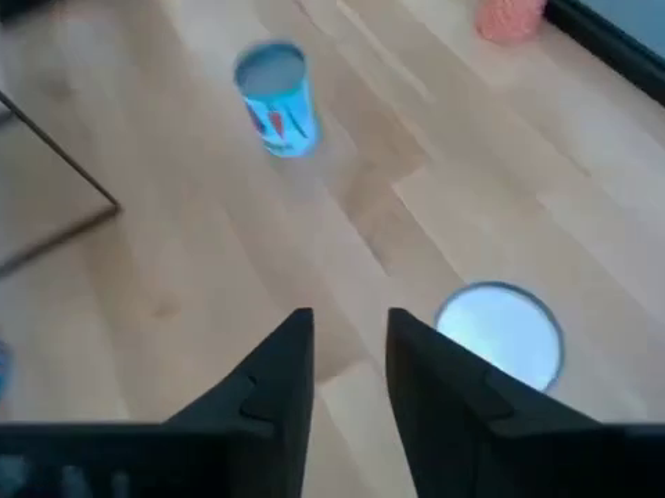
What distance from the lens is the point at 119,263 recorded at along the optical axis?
0.41 meters

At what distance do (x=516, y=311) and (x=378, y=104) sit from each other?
0.26m

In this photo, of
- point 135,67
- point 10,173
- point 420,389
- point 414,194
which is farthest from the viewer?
point 135,67

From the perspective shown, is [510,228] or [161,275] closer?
[510,228]

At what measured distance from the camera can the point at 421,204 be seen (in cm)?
38.4

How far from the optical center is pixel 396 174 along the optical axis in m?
0.40

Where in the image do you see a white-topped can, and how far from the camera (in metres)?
[502, 332], 0.251 metres

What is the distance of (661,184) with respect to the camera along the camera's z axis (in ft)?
1.18

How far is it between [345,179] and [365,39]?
0.568ft

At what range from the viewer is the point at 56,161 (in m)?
0.47

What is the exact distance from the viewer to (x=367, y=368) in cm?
33.6

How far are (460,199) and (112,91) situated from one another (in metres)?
0.40

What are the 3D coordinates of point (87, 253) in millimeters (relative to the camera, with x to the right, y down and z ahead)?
(-232, 5, 414)

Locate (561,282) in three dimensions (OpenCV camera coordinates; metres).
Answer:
(0.171, 0.025, 0.341)

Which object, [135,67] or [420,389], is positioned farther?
[135,67]

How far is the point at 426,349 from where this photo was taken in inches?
3.34

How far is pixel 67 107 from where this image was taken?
1.639 ft

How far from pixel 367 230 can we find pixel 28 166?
380 millimetres
